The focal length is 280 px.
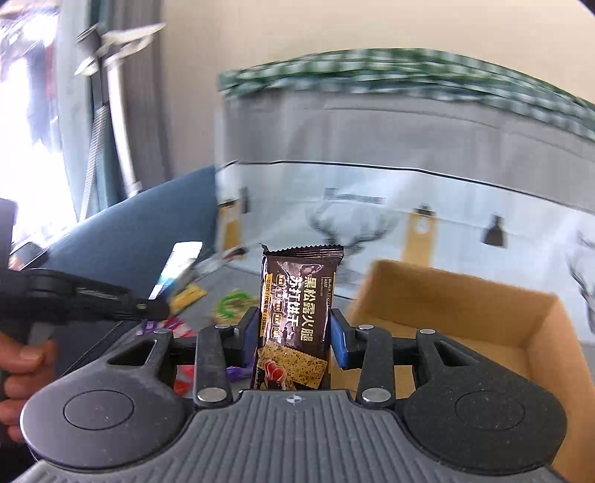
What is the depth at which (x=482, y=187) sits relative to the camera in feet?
1.531

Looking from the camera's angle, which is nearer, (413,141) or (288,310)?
(288,310)

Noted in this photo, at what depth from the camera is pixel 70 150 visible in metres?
0.756

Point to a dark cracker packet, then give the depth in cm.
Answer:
(298, 316), 12.8 cm

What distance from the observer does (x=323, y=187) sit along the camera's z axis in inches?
23.51

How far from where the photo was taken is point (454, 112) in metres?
0.453

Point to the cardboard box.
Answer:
[536, 334]

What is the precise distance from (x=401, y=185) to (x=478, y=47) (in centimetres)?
48.6

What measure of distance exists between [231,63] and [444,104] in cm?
66.1

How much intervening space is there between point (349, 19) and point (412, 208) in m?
0.562

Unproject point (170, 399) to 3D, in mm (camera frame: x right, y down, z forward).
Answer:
(-28, 34, 52)

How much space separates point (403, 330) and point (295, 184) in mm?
392

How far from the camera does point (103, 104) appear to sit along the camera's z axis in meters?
0.581

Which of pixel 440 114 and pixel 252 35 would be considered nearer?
pixel 440 114

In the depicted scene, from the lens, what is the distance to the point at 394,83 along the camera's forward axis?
1.559ft

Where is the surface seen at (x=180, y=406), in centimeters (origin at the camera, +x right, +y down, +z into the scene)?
(-2.5, 3.5, 5.1)

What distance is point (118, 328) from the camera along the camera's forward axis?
0.364 metres

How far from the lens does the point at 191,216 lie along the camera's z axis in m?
0.517

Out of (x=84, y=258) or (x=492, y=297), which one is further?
(x=84, y=258)
